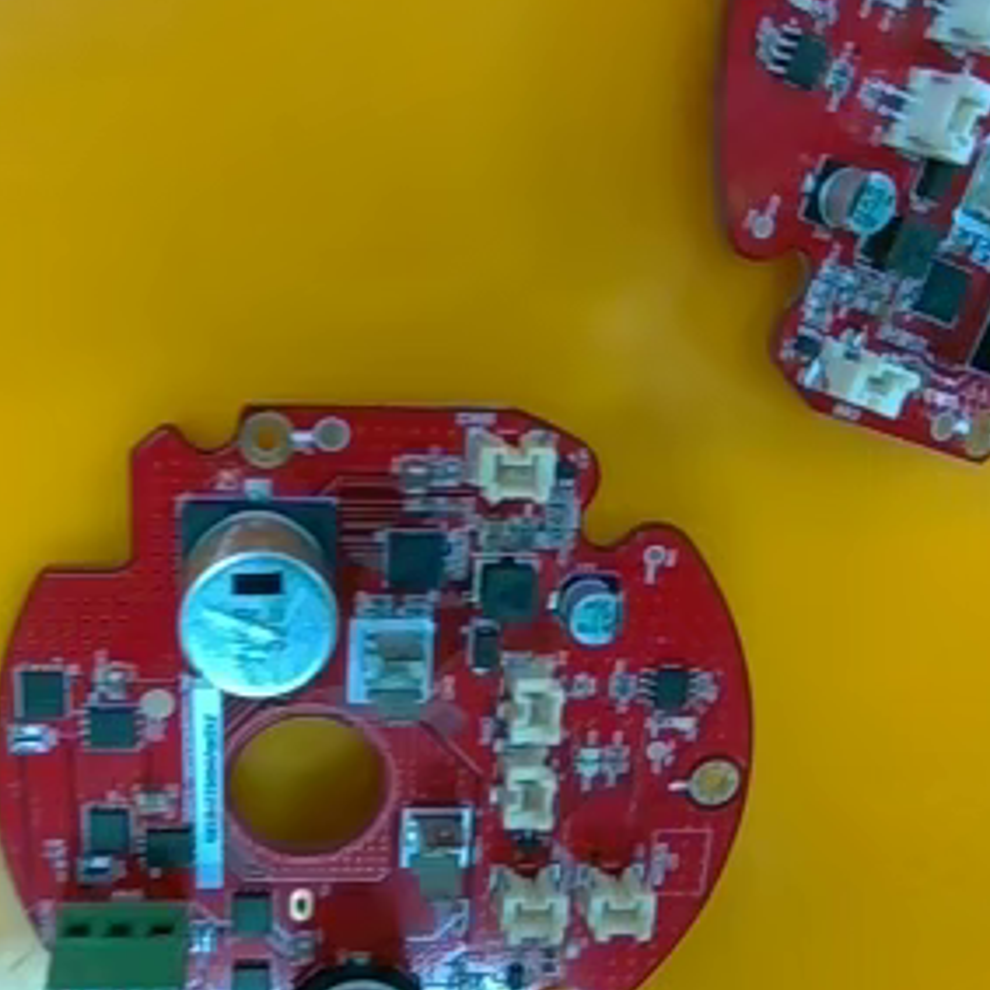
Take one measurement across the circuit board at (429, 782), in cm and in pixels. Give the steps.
Real span ≈ 9.2 cm
Edge pixels: (25, 603), (700, 902)
Apparent span = √((700 - 25)² + (902 - 603)²) = 738 px
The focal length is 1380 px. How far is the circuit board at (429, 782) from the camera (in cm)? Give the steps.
Depth = focal length · real span / apparent span = 1380 · 9.2 / 738 = 17.2 cm
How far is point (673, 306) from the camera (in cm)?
16.1
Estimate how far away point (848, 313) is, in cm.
15.4
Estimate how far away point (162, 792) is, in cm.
16.3
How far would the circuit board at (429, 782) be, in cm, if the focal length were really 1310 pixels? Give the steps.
Depth = focal length · real span / apparent span = 1310 · 9.2 / 738 = 16.3 cm
